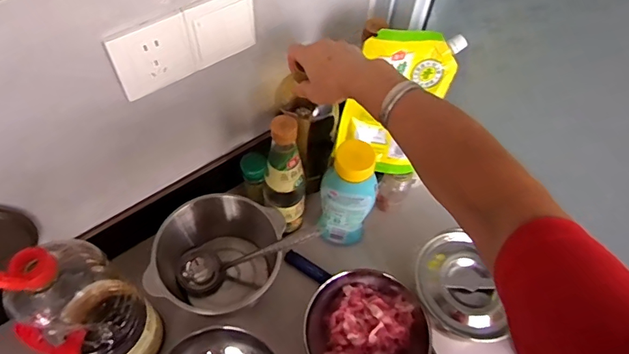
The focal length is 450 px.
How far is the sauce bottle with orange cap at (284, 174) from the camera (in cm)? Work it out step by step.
Edge pixels: (285, 114), (285, 232)
Physical size ~ 16.5 cm
Size in the image = 232 - 114 = 118 px
Depth = focal length * physical size / size in the image = 450 * 16.5 / 118 = 62.9 cm
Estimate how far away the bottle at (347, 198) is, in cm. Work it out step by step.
Edge pixels: (355, 139), (342, 244)
Physical size ~ 15.5 cm
Size in the image = sqrt((355 - 342)**2 + (244 - 139)**2) = 106 px
Depth = focal length * physical size / size in the image = 450 * 15.5 / 106 = 65.8 cm
